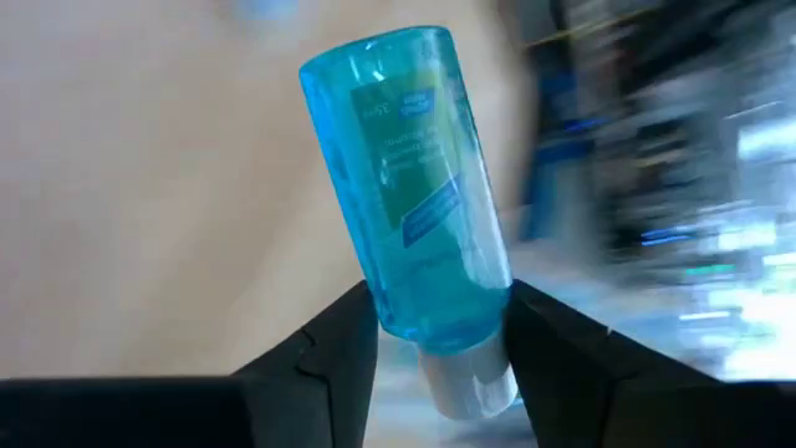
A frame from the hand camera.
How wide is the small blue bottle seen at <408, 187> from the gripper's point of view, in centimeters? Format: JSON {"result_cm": 3}
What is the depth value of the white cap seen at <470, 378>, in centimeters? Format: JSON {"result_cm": 9}
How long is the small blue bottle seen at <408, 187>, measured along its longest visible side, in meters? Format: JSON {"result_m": 0.09}
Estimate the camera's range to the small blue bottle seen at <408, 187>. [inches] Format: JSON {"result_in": 3}
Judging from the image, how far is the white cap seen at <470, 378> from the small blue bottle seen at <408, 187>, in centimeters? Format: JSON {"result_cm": 5}
